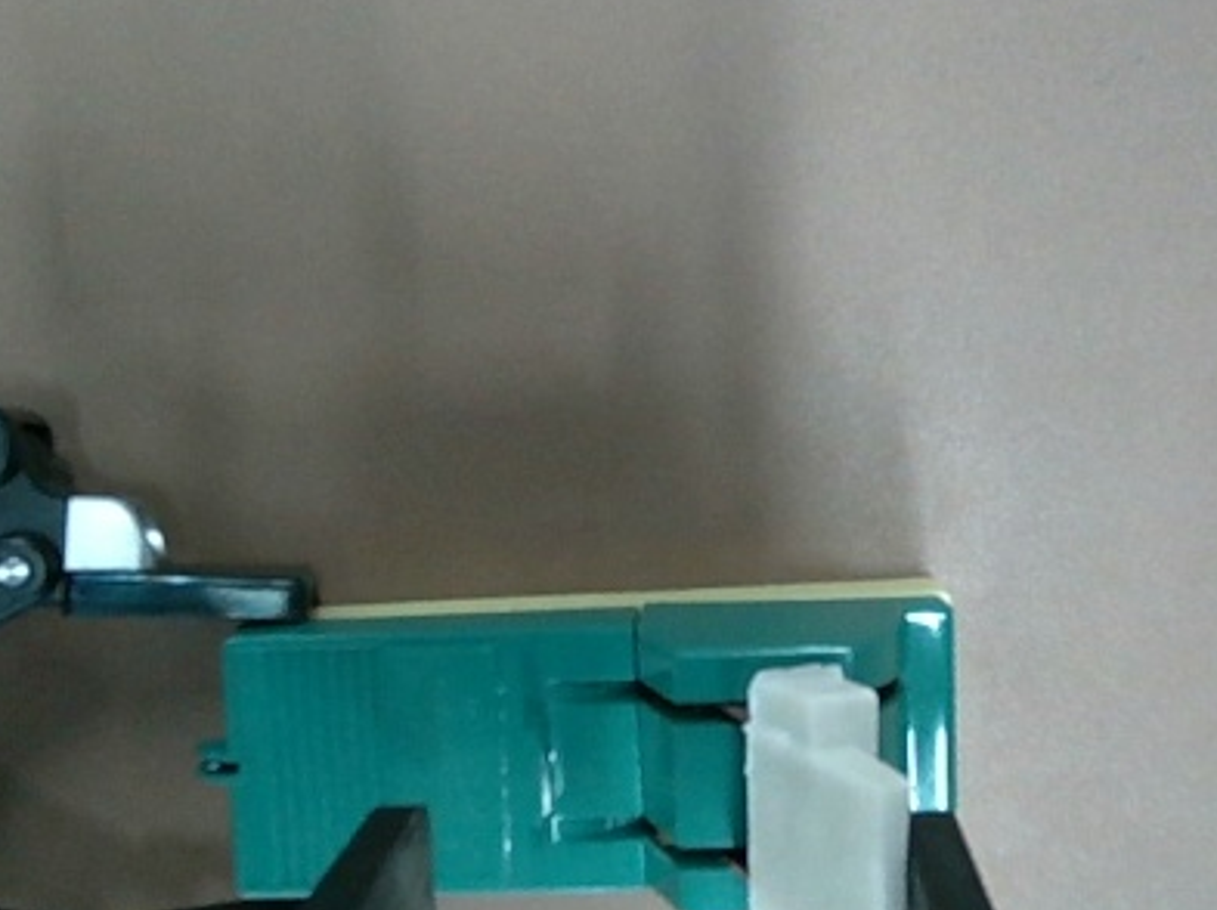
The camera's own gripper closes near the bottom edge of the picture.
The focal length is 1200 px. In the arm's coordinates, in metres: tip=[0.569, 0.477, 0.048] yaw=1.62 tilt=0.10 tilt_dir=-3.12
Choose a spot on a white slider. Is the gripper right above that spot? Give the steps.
White slider: pixel (825, 834)
Where the gripper would land: (656, 852)
Offset right in the picture ≈ 0.024 m
Offset up in the picture ≈ 0.012 m
Picture right, in the arm's axes = (cos(yaw), sin(yaw)) = (cos(1.62), sin(1.62)) = (-0.049, 0.999)
Picture up, in the arm's axes = (-sin(yaw), cos(yaw)) = (-0.999, -0.049)
Move = offset right × picture right + offset up × picture up = 0.024 × (-0.049, 0.999) + 0.012 × (-0.999, -0.049) = (-0.013, 0.023) m
Goal = tip + move = (0.569, 0.477) + (-0.013, 0.023) = (0.556, 0.500) m
Distance to move = √((-0.013)² + 0.023²) = 0.026 m
Lined up (within 0.02 m)? 0.026 ≥ 0.02, so no
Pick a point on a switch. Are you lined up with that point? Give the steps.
Switch: pixel (428, 747)
Where the gripper would land: (656, 852)
Offset right in the picture ≈ -0.036 m
Offset up in the picture ≈ 0.014 m
Picture right, in the arm's axes = (cos(yaw), sin(yaw)) = (cos(1.62), sin(1.62)) = (-0.049, 0.999)
Picture up, in the arm's axes = (-sin(yaw), cos(yaw)) = (-0.999, -0.049)
Move = offset right × picture right + offset up × picture up = -0.036 × (-0.049, 0.999) + 0.014 × (-0.999, -0.049) = (-0.012, -0.037) m
Goal = tip + move = (0.569, 0.477) + (-0.012, -0.037) = (0.557, 0.440) m
Distance to move = √((-0.012)² + (-0.037)²) = 0.039 m
Lined up (within 0.02 m)? 0.039 ≥ 0.02, so no
